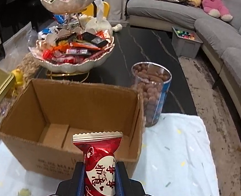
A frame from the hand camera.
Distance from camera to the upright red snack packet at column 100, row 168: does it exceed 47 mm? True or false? True.
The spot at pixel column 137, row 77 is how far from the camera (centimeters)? 37.2 cm.
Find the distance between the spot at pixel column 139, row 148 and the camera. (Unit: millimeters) 230 mm.
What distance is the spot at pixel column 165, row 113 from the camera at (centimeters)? 49.8 cm.
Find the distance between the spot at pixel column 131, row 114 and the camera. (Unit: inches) 14.2 in.
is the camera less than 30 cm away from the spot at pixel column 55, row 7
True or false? False.
